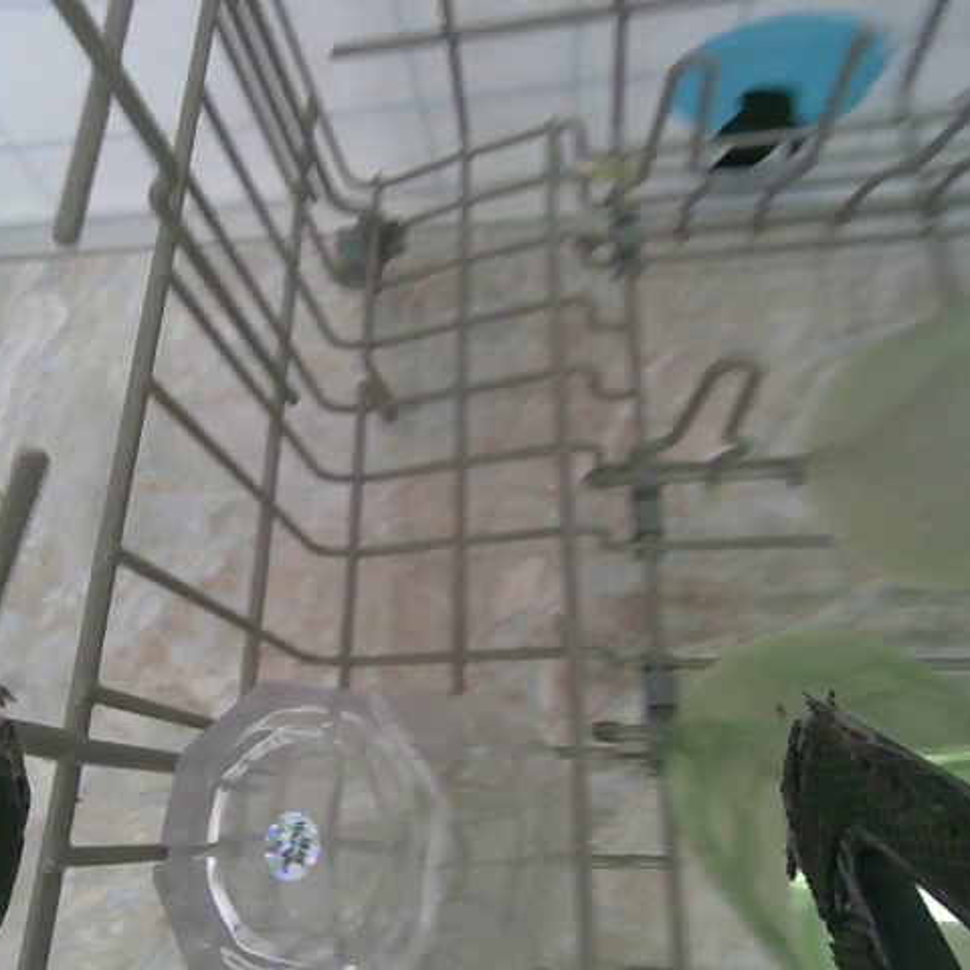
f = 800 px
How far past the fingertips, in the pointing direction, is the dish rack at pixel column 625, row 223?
10.9 inches
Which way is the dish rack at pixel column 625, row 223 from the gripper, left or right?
right
